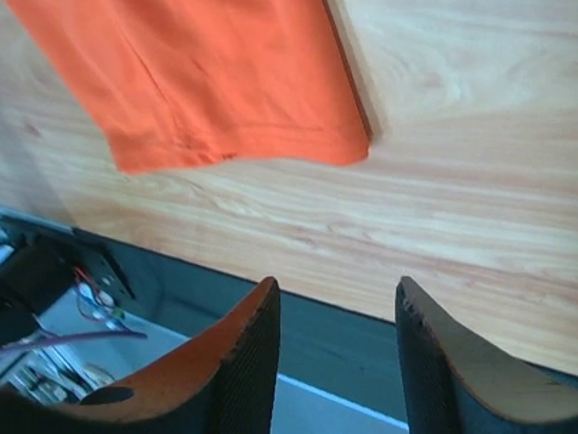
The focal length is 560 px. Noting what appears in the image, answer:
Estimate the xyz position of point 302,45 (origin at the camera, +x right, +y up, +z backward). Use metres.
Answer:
(0.006, 0.070, -0.224)

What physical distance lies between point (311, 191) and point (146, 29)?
0.115 m

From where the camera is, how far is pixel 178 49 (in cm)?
26.9

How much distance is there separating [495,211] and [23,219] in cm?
54.2

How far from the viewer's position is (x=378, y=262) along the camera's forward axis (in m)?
0.313

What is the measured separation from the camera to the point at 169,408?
0.204ft

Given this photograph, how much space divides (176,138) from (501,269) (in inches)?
7.52

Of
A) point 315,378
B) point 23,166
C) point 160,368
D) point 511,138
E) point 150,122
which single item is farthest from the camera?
point 23,166

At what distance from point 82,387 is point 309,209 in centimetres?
92.2

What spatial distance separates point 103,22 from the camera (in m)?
0.297

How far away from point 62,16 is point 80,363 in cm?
77.7

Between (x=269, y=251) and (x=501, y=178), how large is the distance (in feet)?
0.605

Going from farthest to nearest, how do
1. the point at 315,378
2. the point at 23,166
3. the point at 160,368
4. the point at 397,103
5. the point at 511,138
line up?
the point at 23,166
the point at 315,378
the point at 397,103
the point at 511,138
the point at 160,368

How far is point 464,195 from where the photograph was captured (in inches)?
9.53

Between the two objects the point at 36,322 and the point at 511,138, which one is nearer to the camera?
the point at 511,138

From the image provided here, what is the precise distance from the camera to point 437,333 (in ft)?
0.322

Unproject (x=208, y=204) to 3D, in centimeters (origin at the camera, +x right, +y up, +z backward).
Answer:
(-5.3, 0.9, -37.9)

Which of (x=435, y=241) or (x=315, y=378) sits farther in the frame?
(x=315, y=378)

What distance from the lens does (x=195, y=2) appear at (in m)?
0.246

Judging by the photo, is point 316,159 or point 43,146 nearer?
point 316,159

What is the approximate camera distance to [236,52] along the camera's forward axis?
25.5 cm

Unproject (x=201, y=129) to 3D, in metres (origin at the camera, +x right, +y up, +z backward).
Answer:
(-0.046, 0.046, -0.300)

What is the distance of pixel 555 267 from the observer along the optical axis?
23.8cm
